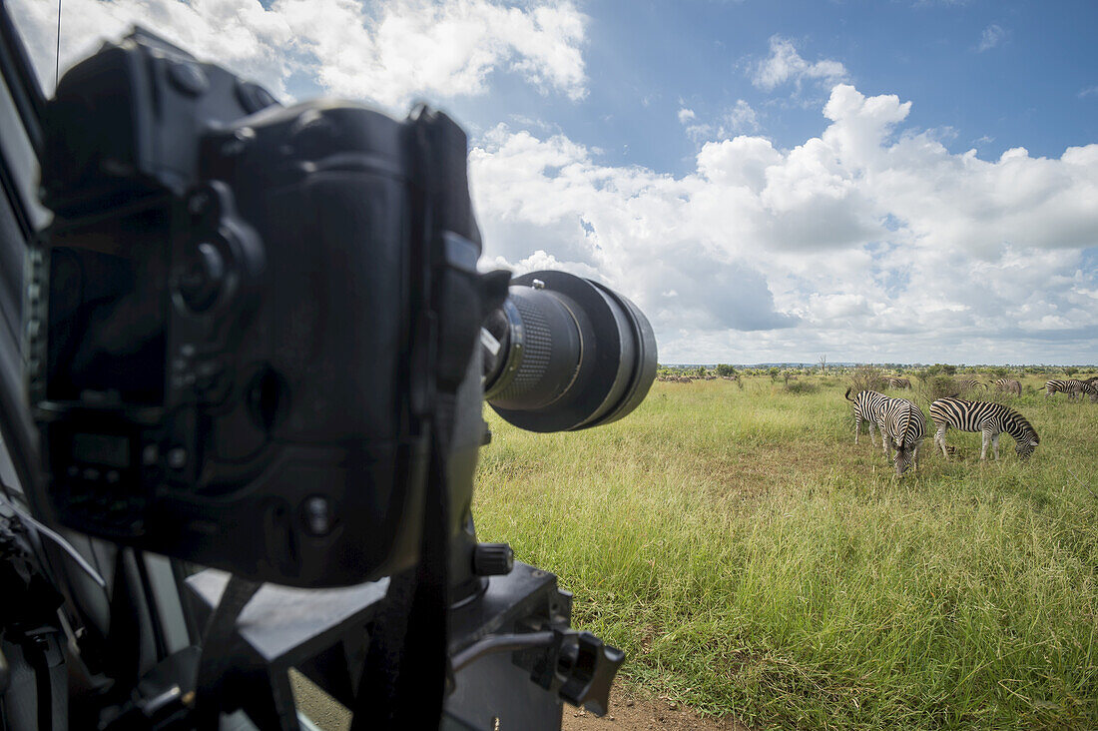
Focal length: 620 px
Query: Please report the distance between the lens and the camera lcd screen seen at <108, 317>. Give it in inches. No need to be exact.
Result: 7 in
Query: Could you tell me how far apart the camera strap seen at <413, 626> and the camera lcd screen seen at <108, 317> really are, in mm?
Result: 128 mm
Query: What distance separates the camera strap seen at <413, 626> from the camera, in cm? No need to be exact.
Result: 19 cm
